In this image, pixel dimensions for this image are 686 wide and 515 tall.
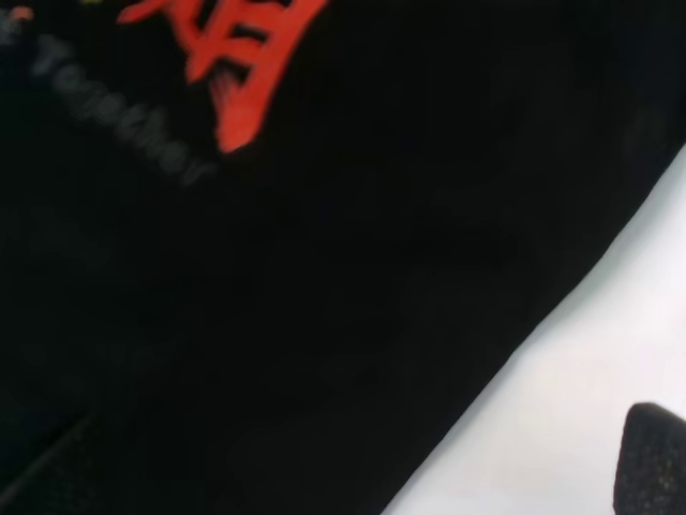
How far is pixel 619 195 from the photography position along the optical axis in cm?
18.5

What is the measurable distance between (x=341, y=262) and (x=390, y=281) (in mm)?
17

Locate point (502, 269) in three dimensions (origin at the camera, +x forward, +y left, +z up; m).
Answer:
(0.195, -0.049, -0.002)

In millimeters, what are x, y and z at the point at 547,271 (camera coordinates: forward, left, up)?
(193, -61, -3)

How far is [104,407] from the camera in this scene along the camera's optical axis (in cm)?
22.5

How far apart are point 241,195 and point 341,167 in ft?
0.109

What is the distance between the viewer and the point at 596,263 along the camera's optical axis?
191 mm

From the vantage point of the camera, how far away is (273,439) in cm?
21.7

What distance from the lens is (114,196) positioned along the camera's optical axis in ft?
0.693

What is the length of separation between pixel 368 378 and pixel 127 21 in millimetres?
134

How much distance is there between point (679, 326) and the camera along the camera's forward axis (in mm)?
190

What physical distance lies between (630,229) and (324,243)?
9.0cm

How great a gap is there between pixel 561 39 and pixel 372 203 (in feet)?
0.228

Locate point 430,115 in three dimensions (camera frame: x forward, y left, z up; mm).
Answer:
(190, -26, 43)

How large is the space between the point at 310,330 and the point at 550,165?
0.089 metres

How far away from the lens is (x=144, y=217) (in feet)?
0.691

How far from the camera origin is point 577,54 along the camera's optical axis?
7.11 inches

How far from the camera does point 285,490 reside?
0.220m
